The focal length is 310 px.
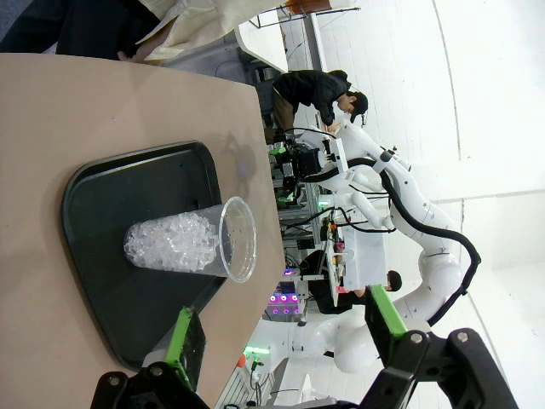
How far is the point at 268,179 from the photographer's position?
904 mm

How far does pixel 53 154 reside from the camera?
247mm

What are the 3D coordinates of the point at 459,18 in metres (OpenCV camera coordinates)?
(2.328, -2.640, 2.880)

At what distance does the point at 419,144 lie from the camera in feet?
12.106

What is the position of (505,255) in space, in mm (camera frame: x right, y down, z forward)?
(3399, 510, 3758)

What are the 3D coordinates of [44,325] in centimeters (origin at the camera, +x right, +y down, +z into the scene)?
(-23.0, 10.1, 22.5)

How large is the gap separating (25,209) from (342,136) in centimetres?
69.6

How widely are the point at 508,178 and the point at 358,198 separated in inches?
107.59

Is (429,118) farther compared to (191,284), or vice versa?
(429,118)

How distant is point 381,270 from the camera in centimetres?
256.3

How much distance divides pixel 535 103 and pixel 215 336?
185.55 inches

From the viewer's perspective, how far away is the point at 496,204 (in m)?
3.609

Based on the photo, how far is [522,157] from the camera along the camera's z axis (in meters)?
3.262

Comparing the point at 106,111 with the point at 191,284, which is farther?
the point at 191,284

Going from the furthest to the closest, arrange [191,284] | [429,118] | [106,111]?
1. [429,118]
2. [191,284]
3. [106,111]

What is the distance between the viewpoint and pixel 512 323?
2.758m

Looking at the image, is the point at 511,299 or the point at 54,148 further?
the point at 511,299

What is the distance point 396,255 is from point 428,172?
121.8cm

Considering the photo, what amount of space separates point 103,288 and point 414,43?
418.1cm

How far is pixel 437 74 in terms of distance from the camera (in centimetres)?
327.2

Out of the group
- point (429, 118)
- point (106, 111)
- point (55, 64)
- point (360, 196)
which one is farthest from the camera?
point (429, 118)

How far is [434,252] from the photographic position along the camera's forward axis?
729 millimetres

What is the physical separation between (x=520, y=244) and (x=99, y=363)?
200.63 inches
